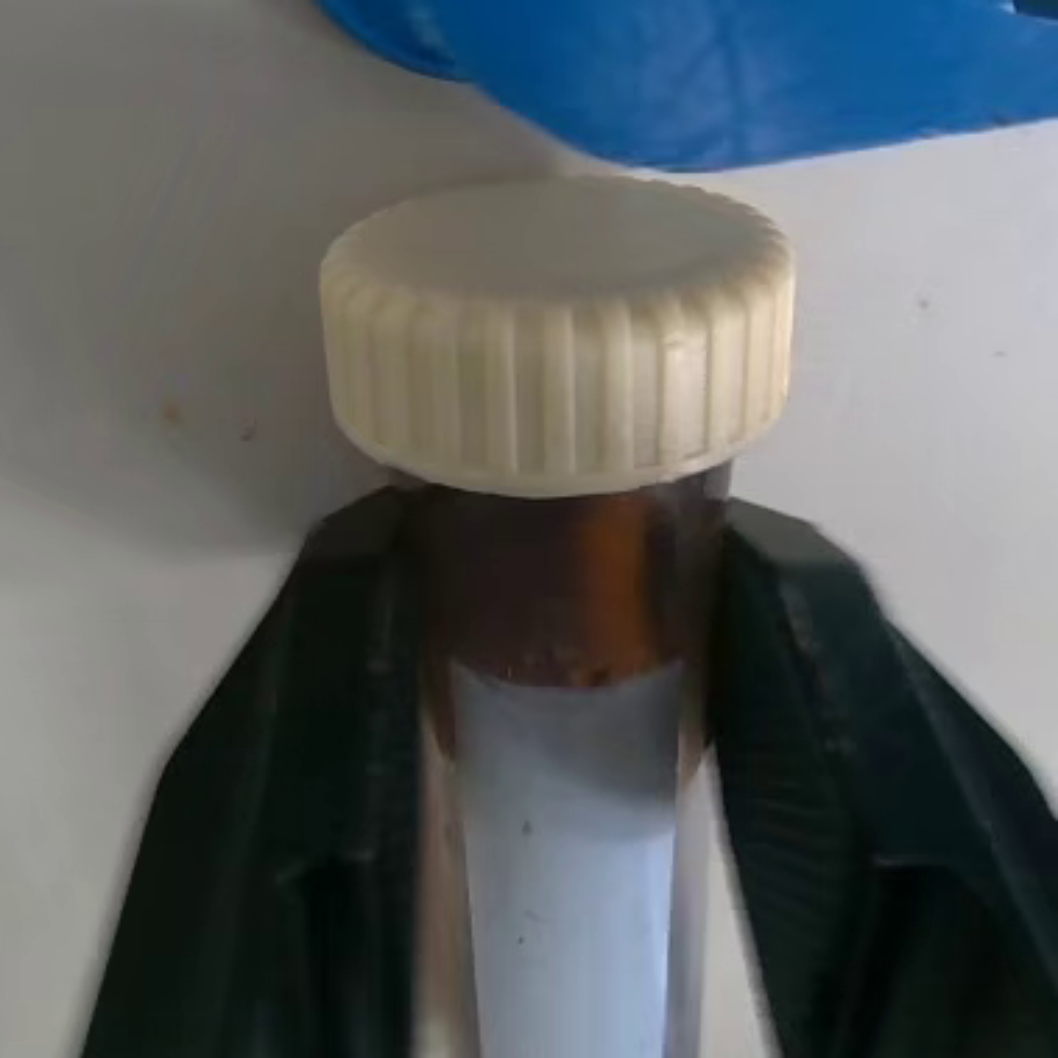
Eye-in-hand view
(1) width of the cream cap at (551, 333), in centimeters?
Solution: 3.2 centimeters
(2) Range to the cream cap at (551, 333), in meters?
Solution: 0.069 meters
